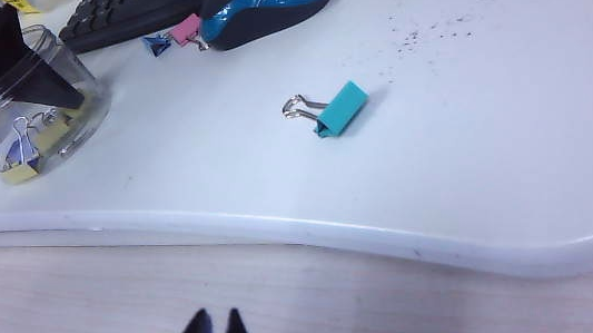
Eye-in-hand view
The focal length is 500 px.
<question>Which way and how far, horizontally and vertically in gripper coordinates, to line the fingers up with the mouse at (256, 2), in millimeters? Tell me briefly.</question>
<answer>You'd move 4 mm left and 25 mm down.</answer>
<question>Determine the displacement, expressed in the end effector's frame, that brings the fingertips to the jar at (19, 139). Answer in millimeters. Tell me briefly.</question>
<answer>Shift 163 mm left, 109 mm down and 218 mm forward.</answer>
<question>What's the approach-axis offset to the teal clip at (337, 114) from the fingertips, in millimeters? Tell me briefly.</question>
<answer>About 136 mm, forward only.</answer>
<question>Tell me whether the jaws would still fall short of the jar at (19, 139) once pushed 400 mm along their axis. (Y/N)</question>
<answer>N</answer>
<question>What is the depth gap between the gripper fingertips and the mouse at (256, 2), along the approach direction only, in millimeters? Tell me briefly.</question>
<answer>It's 254 mm.</answer>
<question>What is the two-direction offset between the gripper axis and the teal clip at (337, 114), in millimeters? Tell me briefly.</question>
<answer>The gripper should go 37 mm right and 37 mm down.</answer>
